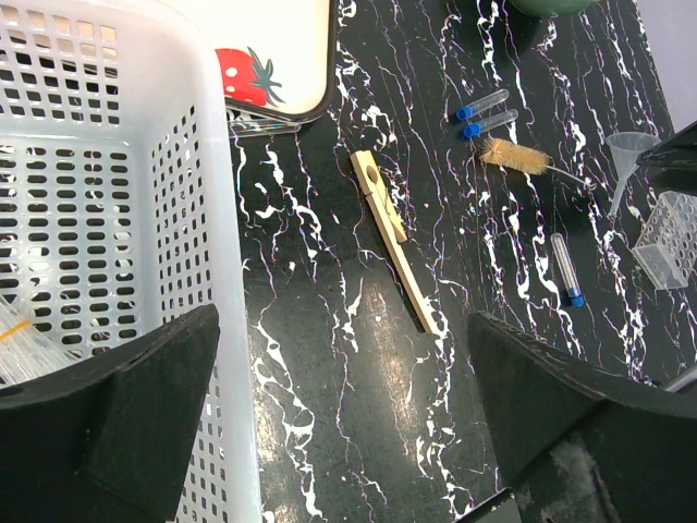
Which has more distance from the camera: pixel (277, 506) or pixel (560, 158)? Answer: pixel (560, 158)
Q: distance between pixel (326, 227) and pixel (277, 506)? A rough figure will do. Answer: 22 cm
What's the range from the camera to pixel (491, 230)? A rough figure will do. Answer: 46 cm
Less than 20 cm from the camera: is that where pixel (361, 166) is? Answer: nope
